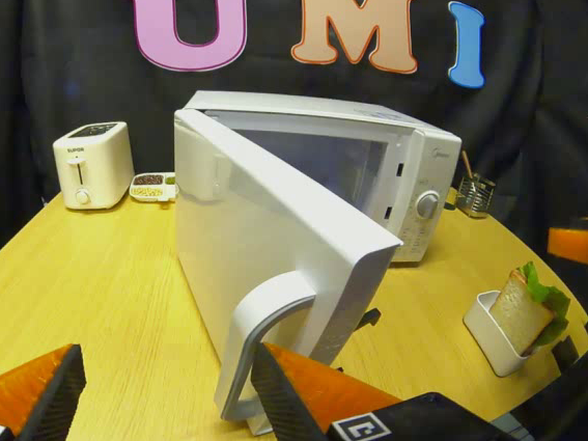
Of the toaster located at (93, 164) and point (25, 137), the one farther from the camera is point (25, 137).
The camera is separated from the small dish located at (152, 186) by 628 millimetres.
Depth-wise, of the door handle located at (256, 337) and point (299, 428), the nearer is point (299, 428).
